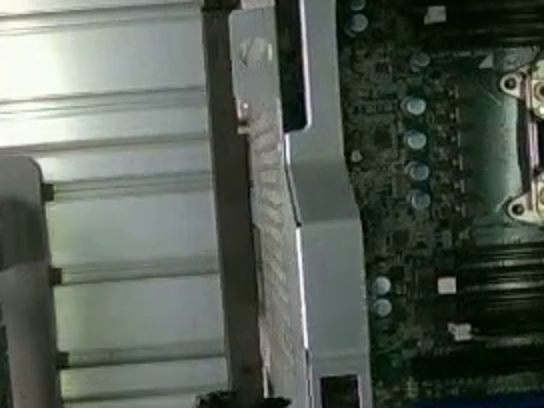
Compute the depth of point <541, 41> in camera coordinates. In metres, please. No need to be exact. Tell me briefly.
Point <541, 41> sits 0.36 metres from the camera.
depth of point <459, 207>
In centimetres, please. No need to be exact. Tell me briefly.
In this image, the depth of point <459, 207> is roughly 36 centimetres.
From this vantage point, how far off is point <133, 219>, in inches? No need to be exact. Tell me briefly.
Looking through the camera, point <133, 219> is about 14 inches away.
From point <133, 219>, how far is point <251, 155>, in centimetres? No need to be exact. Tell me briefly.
The direct distance between point <133, 219> and point <251, 155> works out to 7 centimetres.
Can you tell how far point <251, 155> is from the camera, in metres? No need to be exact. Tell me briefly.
Looking through the camera, point <251, 155> is about 0.33 metres away.
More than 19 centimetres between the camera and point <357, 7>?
Yep.
